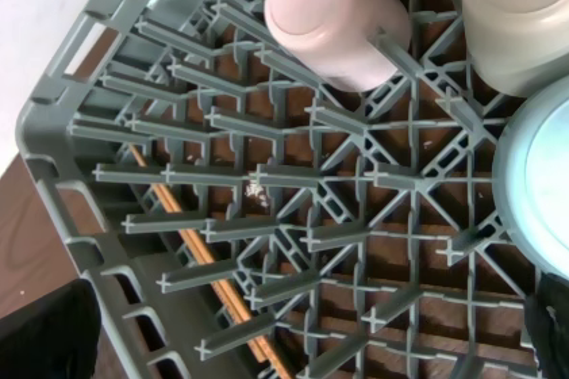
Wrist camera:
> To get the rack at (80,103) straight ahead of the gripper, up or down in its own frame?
Move down.
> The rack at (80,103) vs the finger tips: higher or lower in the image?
In the image, the rack at (80,103) appears higher than the finger tips.
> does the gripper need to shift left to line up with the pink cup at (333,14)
no
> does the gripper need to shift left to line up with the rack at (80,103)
yes
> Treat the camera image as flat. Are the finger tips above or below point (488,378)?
The finger tips appear above point (488,378) in the camera image.
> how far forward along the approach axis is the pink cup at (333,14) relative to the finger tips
I'd say 174 mm.
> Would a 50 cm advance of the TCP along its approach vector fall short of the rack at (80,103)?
no
